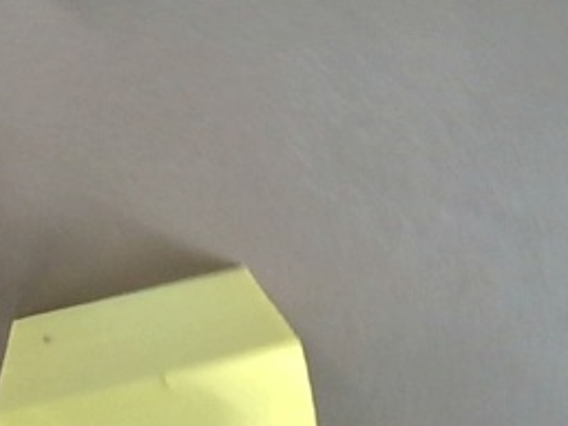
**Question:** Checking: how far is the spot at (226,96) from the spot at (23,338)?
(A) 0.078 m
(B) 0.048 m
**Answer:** (A)

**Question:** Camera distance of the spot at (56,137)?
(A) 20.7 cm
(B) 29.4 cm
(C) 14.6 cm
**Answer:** (A)

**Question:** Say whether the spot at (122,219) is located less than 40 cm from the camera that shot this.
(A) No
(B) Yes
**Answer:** (B)

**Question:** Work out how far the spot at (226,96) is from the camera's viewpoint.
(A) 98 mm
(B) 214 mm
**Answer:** (B)

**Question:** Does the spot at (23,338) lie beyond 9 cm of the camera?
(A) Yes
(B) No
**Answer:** (A)

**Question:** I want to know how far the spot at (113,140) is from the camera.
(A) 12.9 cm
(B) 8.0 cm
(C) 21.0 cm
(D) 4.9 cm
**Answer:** (C)

